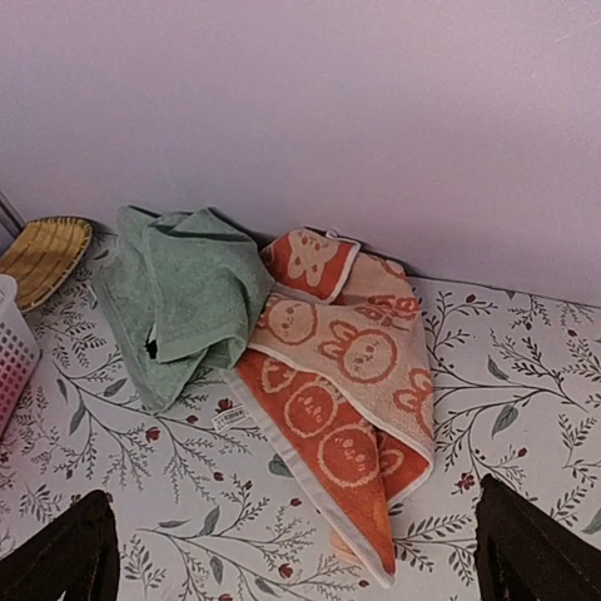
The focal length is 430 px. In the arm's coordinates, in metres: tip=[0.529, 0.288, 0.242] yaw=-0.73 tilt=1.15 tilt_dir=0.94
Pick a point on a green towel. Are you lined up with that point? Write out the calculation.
Green towel: pixel (184, 288)
Going straight down, the gripper lands at: (364, 562)
Offset right in the image ≈ -0.145 m
Offset up in the image ≈ 0.245 m
Image right, in the arm's axes = (cos(yaw), sin(yaw)) = (cos(-0.73), sin(-0.73)) = (0.745, -0.667)
Image up, in the arm's axes = (-sin(yaw), cos(yaw)) = (0.667, 0.745)
Move = offset right * image right + offset up * image up = -0.145 * (0.745, -0.667) + 0.245 * (0.667, 0.745) = (0.055, 0.279) m
Target = tip + move = (0.529, 0.288) + (0.055, 0.279) = (0.584, 0.567) m
Length of the move = sqrt(0.055^2 + 0.279^2) = 0.284 m
Lined up (within 0.02 m)? 0.284 >= 0.02, so no
